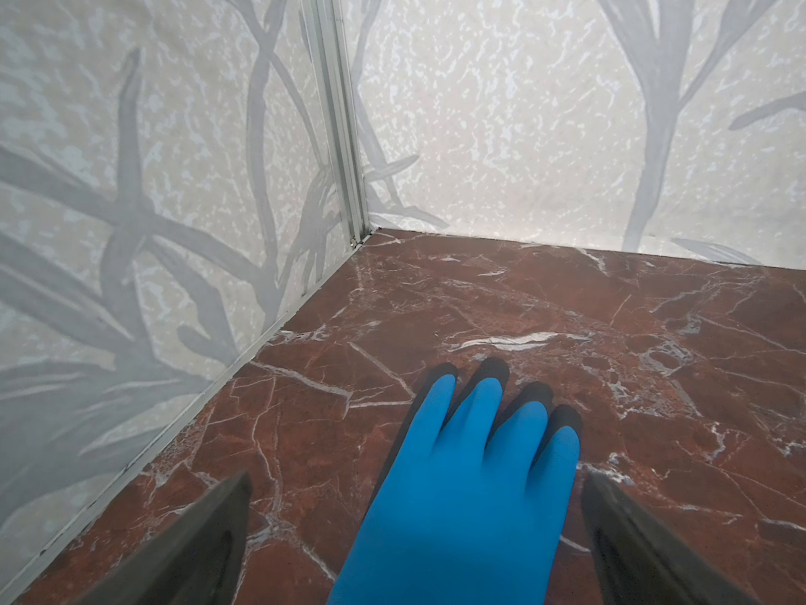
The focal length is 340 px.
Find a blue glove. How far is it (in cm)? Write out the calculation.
Position in the image: (466, 513)
Opposite edges: (384, 468), (557, 541)
Size in the image = √((557 − 384)² + (541 − 468)²) = 188 px
Real size ≈ 9.3 cm
Distance = focal length × real size / size in the image = 340 × 9.3 / 188 = 16.8 cm
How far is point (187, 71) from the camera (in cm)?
28.9
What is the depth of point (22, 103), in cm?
20.3
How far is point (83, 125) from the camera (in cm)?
23.1
